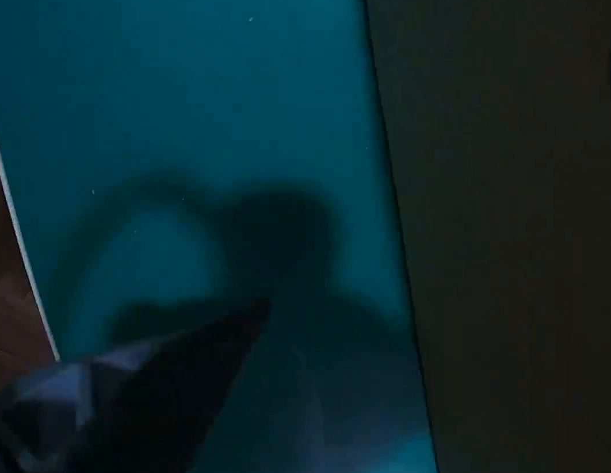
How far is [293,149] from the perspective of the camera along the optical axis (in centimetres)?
17.7

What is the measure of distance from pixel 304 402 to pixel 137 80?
0.406ft

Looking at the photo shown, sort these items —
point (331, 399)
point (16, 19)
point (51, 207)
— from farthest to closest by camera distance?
point (331, 399), point (51, 207), point (16, 19)

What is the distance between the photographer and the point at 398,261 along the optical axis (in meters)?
0.20

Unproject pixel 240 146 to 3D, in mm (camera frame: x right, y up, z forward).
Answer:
(-20, 27, 175)

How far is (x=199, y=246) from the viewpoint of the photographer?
185mm

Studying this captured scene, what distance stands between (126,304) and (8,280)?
94.0 cm

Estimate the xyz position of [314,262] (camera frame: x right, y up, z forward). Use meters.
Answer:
(0.002, -0.009, 0.192)

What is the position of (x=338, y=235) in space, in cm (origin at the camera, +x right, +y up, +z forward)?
(1.0, 0.0, 18.9)

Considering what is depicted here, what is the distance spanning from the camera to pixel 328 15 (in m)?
0.16

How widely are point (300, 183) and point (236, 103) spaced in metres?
0.03

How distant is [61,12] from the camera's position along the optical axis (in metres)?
0.16

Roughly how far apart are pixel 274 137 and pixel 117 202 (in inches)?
1.97

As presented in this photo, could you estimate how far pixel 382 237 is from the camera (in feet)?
0.63

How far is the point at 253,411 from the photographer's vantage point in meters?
0.21

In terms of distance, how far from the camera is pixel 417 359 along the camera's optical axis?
21.3cm

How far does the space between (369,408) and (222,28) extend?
0.14 m

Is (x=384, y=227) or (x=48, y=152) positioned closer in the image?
(x=48, y=152)

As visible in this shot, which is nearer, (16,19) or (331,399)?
(16,19)

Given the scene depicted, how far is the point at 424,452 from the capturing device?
23.0 cm

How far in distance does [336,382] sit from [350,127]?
0.309 feet

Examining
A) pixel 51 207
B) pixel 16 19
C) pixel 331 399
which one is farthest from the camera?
pixel 331 399
